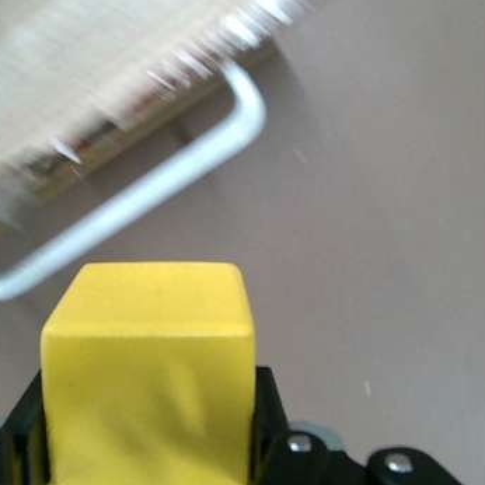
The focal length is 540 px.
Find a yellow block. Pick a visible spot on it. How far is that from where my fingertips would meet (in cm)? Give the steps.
Where the fingertips would meet: at (159, 395), depth ≈ 16.4 cm
Yellow block: at (146, 342), depth ≈ 12.9 cm
Ahead = object depth - fingertip depth = 12.9 - 16.4 = -3.5 cm
Right of the fingertips ≈ -0.1 cm
Down from the fingertips ≈ -2.6 cm
Total distance = √(ahead² + right² + down²) = √((-3.5)² + (-0.1)² + (-2.6)²) = 4.4 cm
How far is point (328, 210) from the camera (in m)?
0.412
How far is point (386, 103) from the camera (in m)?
0.407
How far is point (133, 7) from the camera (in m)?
0.282
